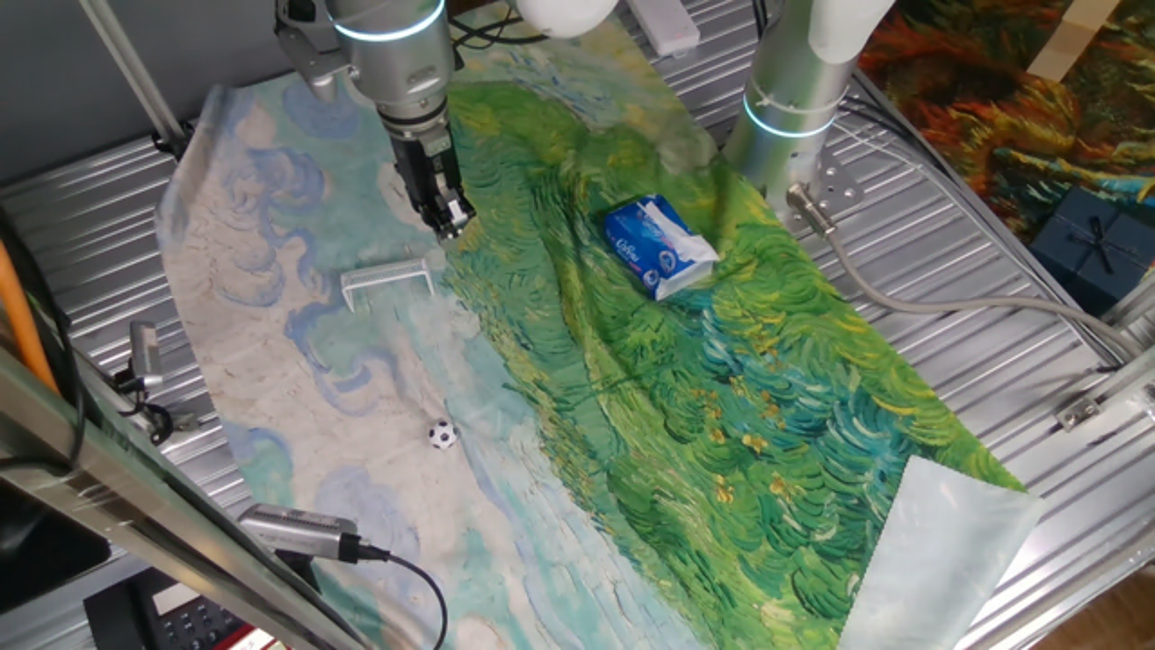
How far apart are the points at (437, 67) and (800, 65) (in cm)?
46.3
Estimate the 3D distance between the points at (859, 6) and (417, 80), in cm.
49.1
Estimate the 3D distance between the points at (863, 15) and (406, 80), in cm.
51.4
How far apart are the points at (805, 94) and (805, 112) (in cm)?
3.2
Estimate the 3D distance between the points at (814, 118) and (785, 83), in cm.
7.0
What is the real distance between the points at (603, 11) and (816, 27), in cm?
36.7
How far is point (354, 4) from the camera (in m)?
0.67
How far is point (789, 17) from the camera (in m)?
0.96
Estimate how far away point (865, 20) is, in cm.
92.7
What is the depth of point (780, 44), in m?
0.99
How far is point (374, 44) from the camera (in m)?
0.71
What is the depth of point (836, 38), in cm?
93.6
